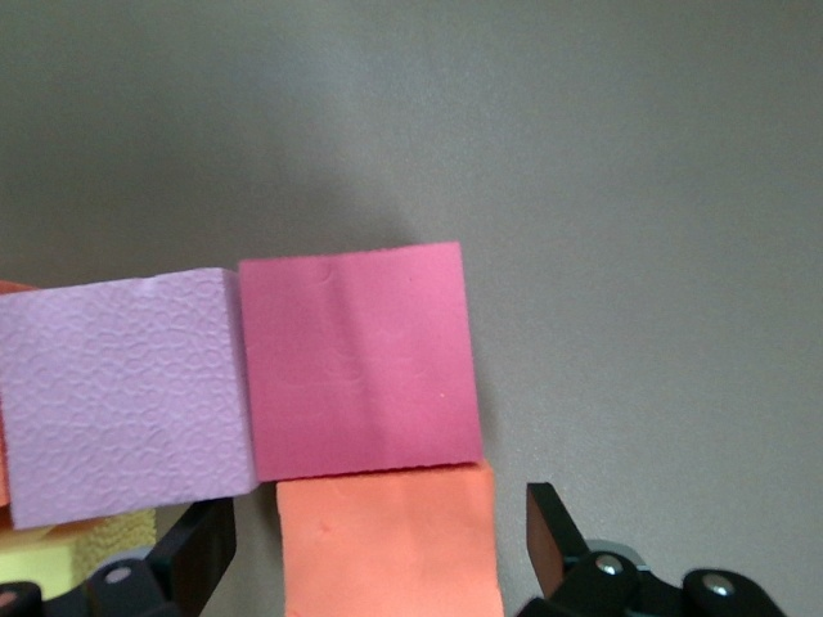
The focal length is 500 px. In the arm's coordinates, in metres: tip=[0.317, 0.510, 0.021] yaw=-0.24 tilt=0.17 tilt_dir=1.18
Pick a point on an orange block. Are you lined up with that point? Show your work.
Orange block: at (386, 522)
Where the gripper would land: (381, 491)
Gap right in the image ≈ 0.002 m
Gap up in the image ≈ 0.003 m
Image right, in the arm's axes = (cos(yaw), sin(yaw)) = (cos(-0.24), sin(-0.24)) = (0.971, -0.238)
Image up, in the arm's axes = (-sin(yaw), cos(yaw)) = (0.238, 0.971)
Move = gap right × image right + gap up × image up = 0.002 × (0.971, -0.238) + 0.003 × (0.238, 0.971) = (0.003, 0.002) m
New position = tip + move = (0.317, 0.510) + (0.003, 0.002) = (0.320, 0.512) m
Length of the move = √(0.003² + 0.002²) = 0.004 m
Lined up (within 0.02 m)? 0.004 < 0.02, so yes
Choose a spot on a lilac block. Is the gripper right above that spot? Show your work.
Lilac block: at (124, 413)
Where the gripper would land: (381, 491)
Gap right in the image ≈ -0.060 m
Gap up in the image ≈ 0.034 m
Image right, in the arm's axes = (cos(yaw), sin(yaw)) = (cos(-0.24), sin(-0.24)) = (0.971, -0.238)
Image up, in the arm's axes = (-sin(yaw), cos(yaw)) = (0.238, 0.971)
Move = gap right × image right + gap up × image up = -0.060 × (0.971, -0.238) + 0.034 × (0.238, 0.971) = (-0.050, 0.047) m
New position = tip + move = (0.317, 0.510) + (-0.050, 0.047) = (0.267, 0.557) m
Length of the move = √((-0.050)² + 0.047²) = 0.069 m
Lined up (within 0.02 m)? 0.069 ≥ 0.02, so no
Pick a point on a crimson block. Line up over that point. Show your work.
Crimson block: at (355, 360)
Where the gripper would land: (381, 491)
Gap right in the image ≈ -0.005 m
Gap up in the image ≈ 0.045 m
Image right, in the arm's axes = (cos(yaw), sin(yaw)) = (cos(-0.24), sin(-0.24)) = (0.971, -0.238)
Image up, in the arm's axes = (-sin(yaw), cos(yaw)) = (0.238, 0.971)
Move = gap right × image right + gap up × image up = -0.005 × (0.971, -0.238) + 0.045 × (0.238, 0.971) = (0.006, 0.045) m
New position = tip + move = (0.317, 0.510) + (0.006, 0.045) = (0.323, 0.555) m
Length of the move = √(0.006² + 0.045²) = 0.045 m
Lined up before the move (within 0.02 m)? 0.045 ≥ 0.02, so no
